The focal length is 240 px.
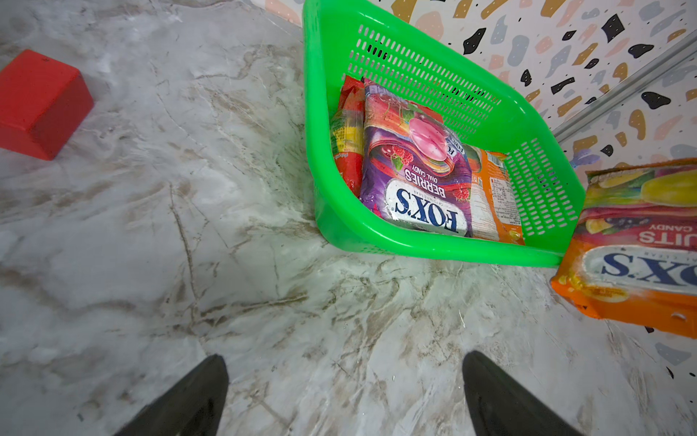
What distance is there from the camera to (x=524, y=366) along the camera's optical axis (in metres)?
0.280

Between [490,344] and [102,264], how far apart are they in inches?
13.78

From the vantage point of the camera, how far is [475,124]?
377 millimetres

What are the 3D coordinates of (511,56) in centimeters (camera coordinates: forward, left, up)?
(46.9, -31.9, 30.5)

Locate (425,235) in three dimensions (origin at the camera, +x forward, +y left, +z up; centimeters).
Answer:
(15.3, -5.1, -0.5)

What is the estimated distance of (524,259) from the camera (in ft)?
0.649

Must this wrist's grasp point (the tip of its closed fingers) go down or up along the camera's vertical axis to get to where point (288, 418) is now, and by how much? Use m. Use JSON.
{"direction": "down", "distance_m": 0.070}

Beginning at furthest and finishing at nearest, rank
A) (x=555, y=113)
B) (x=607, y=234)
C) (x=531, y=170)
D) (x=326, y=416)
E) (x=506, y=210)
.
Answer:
(x=555, y=113)
(x=531, y=170)
(x=506, y=210)
(x=607, y=234)
(x=326, y=416)

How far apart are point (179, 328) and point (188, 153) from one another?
13.2 centimetres

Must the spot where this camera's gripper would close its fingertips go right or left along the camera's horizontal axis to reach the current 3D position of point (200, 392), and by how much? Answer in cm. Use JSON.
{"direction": "left", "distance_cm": 4.6}

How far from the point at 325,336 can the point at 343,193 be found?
0.117 metres

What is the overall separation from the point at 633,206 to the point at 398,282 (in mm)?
199

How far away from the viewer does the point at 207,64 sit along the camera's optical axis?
0.834 feet

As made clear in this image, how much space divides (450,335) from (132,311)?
26.7 cm

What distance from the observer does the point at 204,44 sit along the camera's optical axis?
26.2 centimetres

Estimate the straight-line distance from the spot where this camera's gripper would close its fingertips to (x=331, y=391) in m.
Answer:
0.109

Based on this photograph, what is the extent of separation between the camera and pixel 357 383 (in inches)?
7.59

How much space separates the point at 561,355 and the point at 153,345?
0.441m

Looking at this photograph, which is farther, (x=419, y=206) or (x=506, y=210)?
(x=506, y=210)

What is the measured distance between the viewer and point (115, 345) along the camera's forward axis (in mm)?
143

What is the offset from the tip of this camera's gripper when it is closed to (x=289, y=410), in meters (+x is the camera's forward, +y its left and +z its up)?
(0.071, 0.037, -0.066)

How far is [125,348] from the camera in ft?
0.473

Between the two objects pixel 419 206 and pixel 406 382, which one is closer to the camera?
pixel 419 206

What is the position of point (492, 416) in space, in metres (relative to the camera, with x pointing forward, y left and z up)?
(0.078, -0.047, -0.057)

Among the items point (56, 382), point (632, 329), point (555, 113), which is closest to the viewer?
point (56, 382)

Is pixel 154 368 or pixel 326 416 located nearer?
pixel 154 368

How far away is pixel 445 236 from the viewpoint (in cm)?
16.1
